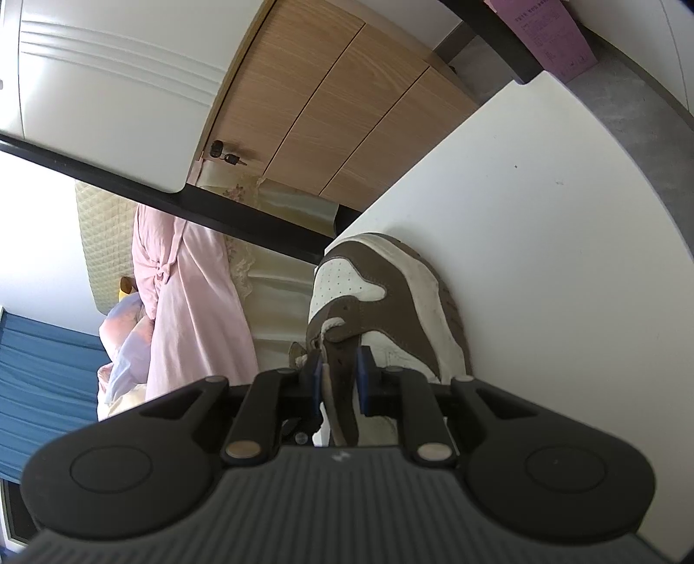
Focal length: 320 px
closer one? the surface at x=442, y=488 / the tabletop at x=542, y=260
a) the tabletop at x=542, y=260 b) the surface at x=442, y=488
b

